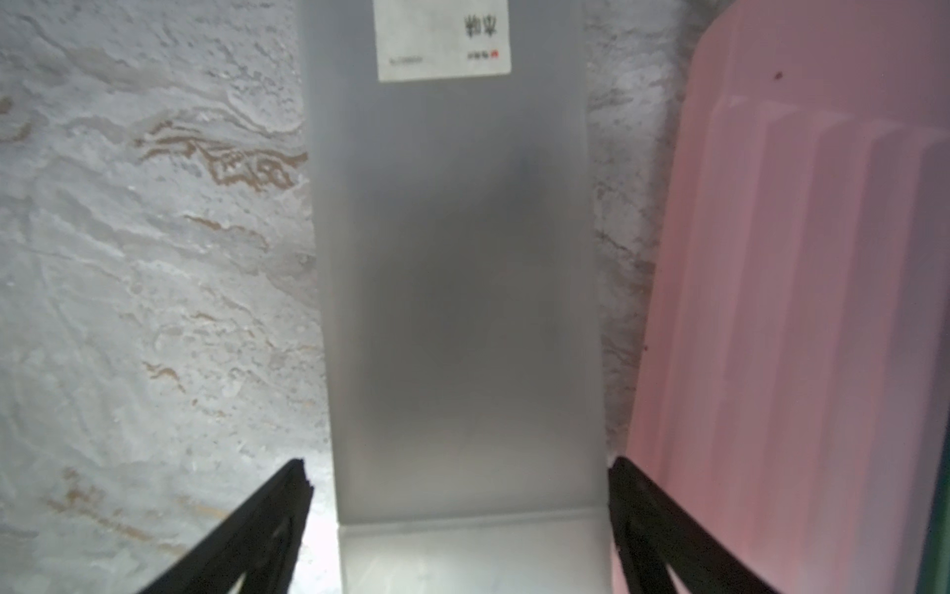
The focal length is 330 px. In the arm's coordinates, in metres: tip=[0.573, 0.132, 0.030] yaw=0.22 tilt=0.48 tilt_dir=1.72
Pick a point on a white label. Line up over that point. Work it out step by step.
White label: pixel (445, 38)
Spot straight below the gripper: (462, 462)
Gap right in the image ≈ -0.007 m
Gap up in the image ≈ 0.112 m
Image right, in the arm's axes = (cos(yaw), sin(yaw)) = (cos(0.22), sin(0.22)) = (0.976, 0.218)
Image up, in the arm's axes = (-sin(yaw), cos(yaw)) = (-0.218, 0.976)
Move = gap right × image right + gap up × image up = -0.007 × (0.976, 0.218) + 0.112 × (-0.218, 0.976) = (-0.031, 0.108) m
New position = tip + move = (0.573, 0.132) + (-0.031, 0.108) = (0.542, 0.240) m
Length of the move = √((-0.031)² + 0.108²) = 0.112 m
Lined up before moving (within 0.02 m)? 0.112 ≥ 0.02, so no
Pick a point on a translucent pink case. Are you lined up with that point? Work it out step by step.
Translucent pink case: pixel (796, 309)
Spot straight below the gripper: (462, 462)
Gap right in the image ≈ 0.095 m
Gap up in the image ≈ 0.046 m
Image right, in the arm's axes = (cos(yaw), sin(yaw)) = (cos(0.22), sin(0.22)) = (0.976, 0.218)
Image up, in the arm's axes = (-sin(yaw), cos(yaw)) = (-0.218, 0.976)
Move = gap right × image right + gap up × image up = 0.095 × (0.976, 0.218) + 0.046 × (-0.218, 0.976) = (0.083, 0.066) m
New position = tip + move = (0.573, 0.132) + (0.083, 0.066) = (0.656, 0.198) m
Length of the move = √(0.083² + 0.066²) = 0.106 m
Lined up (within 0.02 m)? 0.106 ≥ 0.02, so no
